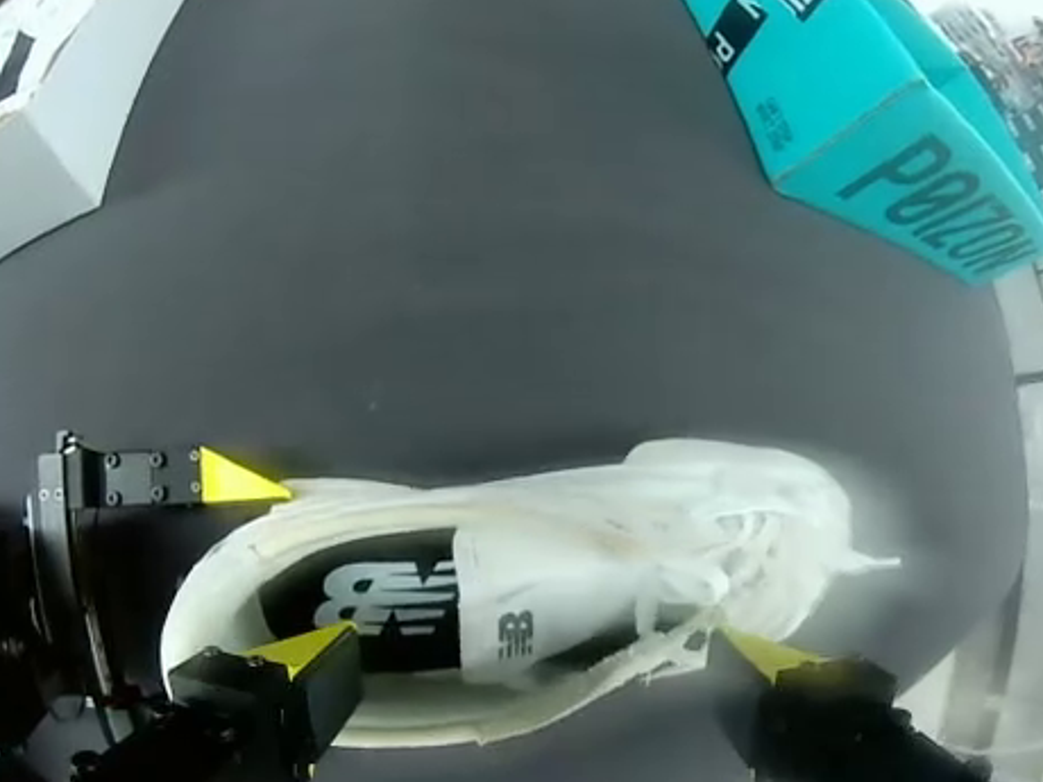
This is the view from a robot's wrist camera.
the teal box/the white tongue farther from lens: the teal box
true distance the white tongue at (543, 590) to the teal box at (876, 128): 32.1 centimeters
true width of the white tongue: 5.0 centimeters
